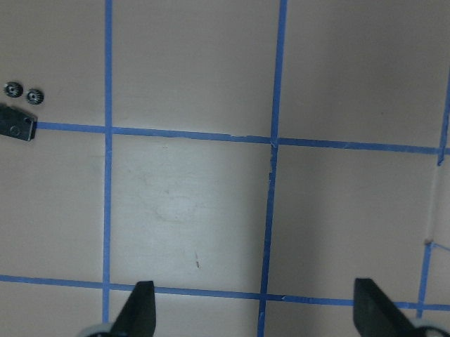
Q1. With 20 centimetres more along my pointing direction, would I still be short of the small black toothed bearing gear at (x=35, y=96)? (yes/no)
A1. yes

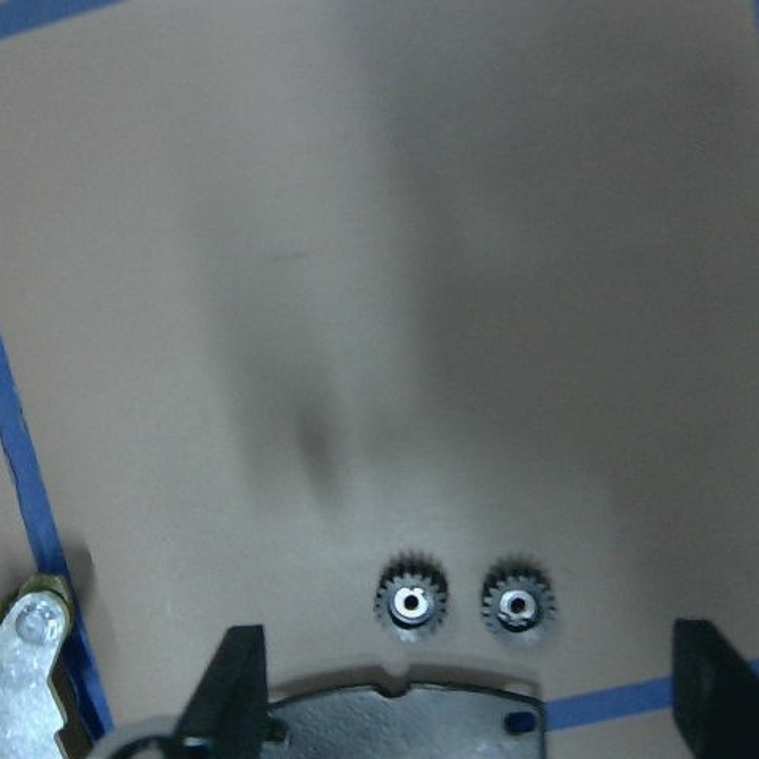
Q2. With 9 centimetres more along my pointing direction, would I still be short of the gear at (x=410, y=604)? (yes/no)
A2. no

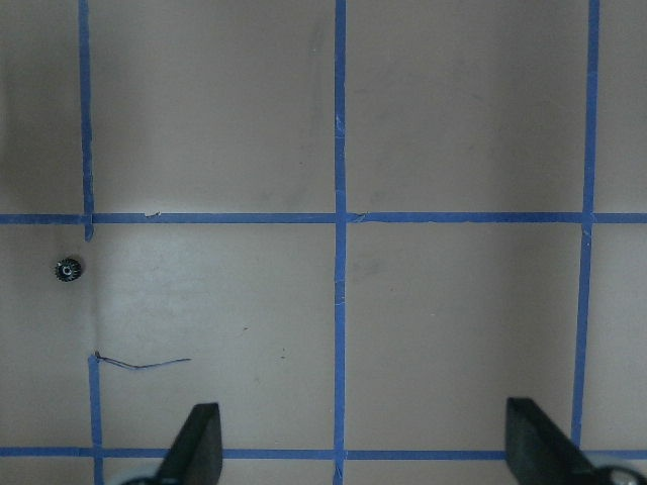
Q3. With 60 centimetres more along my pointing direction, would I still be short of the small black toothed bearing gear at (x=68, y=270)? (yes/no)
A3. no

